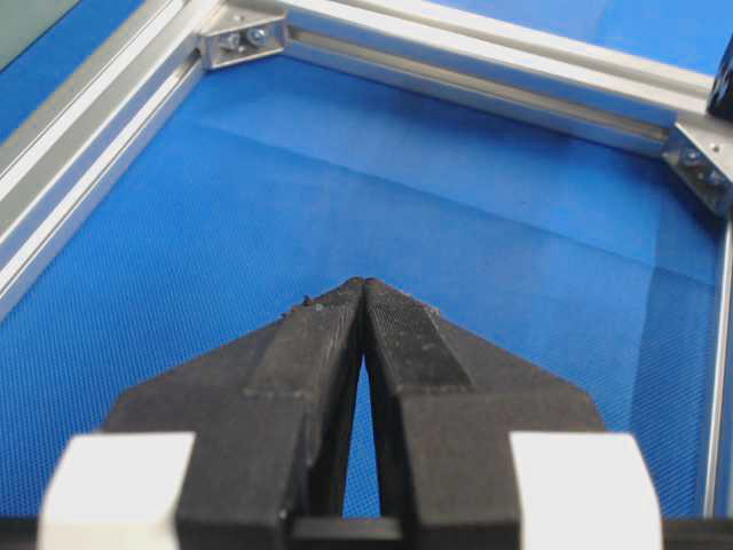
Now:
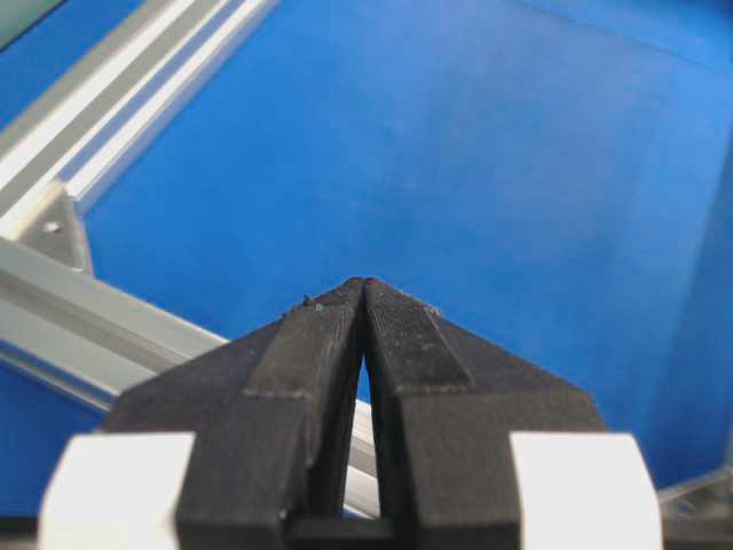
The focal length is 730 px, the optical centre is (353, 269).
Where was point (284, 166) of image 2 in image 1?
hidden
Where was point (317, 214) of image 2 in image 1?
hidden
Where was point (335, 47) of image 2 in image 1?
[180, 261]
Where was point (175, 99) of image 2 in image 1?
out of view
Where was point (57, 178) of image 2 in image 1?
out of view
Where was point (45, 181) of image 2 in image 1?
out of view
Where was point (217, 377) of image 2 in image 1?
on the gripper
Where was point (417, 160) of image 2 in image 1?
hidden
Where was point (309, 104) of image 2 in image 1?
[143, 351]
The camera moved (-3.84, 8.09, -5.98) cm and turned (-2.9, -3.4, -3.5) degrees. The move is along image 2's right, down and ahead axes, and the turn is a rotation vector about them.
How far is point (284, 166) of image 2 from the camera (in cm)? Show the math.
In image 1: hidden, so can't triangulate
Depth ≈ 28.8 cm
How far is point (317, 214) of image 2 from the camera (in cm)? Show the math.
In image 1: hidden, so can't triangulate
Depth ≈ 27.5 cm
